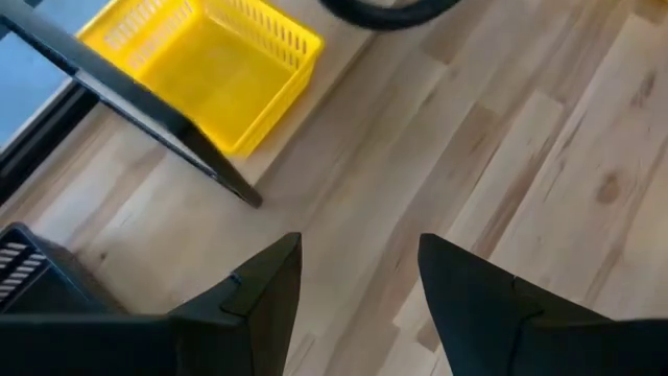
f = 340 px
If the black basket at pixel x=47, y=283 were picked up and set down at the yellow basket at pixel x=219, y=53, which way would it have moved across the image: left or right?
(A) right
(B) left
(A)
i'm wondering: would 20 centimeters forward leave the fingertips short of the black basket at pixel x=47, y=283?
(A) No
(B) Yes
(A)
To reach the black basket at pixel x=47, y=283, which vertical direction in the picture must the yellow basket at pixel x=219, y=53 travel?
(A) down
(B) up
(A)
